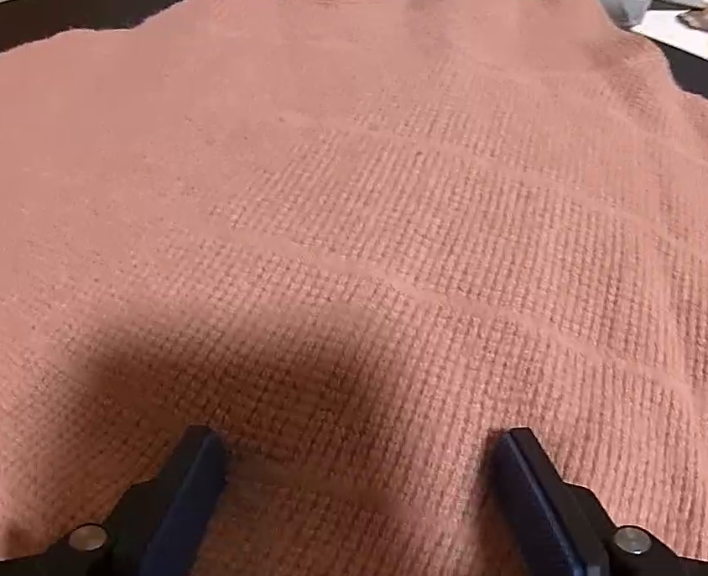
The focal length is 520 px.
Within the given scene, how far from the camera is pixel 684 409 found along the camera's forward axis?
0.404 ft

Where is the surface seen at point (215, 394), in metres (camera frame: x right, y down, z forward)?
(-0.035, 0.027, 0.126)

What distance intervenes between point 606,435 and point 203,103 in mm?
188

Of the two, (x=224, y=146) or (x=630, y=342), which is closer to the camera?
(x=630, y=342)

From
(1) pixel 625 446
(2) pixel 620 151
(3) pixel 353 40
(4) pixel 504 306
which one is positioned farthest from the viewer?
(3) pixel 353 40

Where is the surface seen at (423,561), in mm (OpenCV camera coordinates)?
(15, 61, 104)

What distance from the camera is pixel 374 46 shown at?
21.4 cm

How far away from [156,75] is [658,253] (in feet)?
0.73

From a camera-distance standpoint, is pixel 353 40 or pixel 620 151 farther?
pixel 353 40

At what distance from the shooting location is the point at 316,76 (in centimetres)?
20.3

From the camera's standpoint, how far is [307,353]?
13.3 centimetres

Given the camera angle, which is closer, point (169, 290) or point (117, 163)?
point (169, 290)

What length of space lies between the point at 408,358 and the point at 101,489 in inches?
3.40

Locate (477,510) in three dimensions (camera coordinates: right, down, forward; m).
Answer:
(0.029, 0.051, 0.110)

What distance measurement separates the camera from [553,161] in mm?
174

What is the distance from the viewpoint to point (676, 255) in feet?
0.50

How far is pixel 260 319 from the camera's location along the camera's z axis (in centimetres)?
13.9

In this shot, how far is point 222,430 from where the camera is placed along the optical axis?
0.395 ft

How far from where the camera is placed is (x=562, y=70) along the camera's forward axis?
204 millimetres

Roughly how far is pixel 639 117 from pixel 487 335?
130mm

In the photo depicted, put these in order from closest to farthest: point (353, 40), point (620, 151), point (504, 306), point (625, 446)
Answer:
point (625, 446) → point (504, 306) → point (620, 151) → point (353, 40)

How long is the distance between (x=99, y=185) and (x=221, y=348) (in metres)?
0.09

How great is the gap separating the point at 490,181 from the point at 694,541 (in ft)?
0.42
